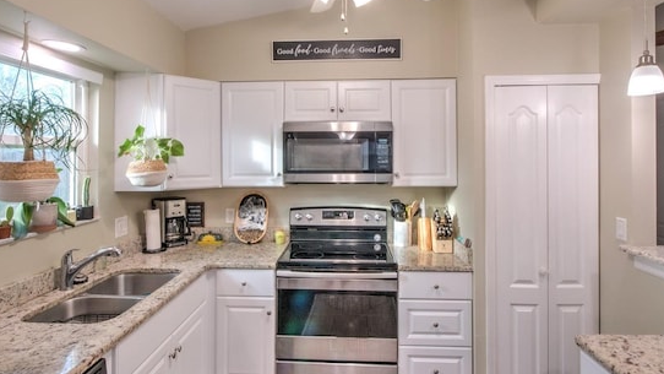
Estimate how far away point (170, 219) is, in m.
2.617
